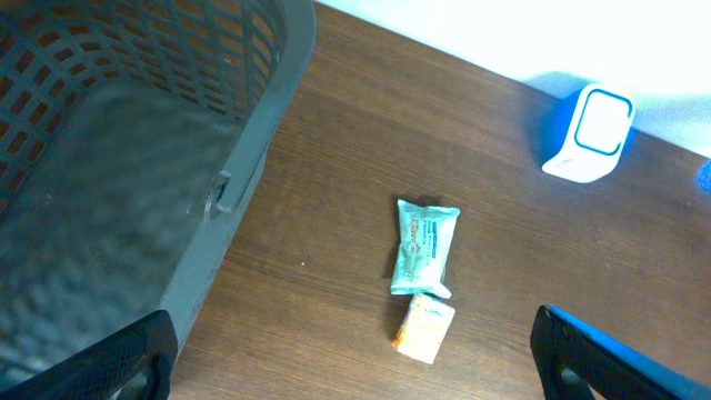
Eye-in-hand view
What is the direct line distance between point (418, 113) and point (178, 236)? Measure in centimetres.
38
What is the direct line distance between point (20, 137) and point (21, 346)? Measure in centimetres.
23
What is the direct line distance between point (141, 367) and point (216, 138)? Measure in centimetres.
44
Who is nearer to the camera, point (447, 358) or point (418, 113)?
point (447, 358)
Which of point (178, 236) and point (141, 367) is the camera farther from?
point (178, 236)
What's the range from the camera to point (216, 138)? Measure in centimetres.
48
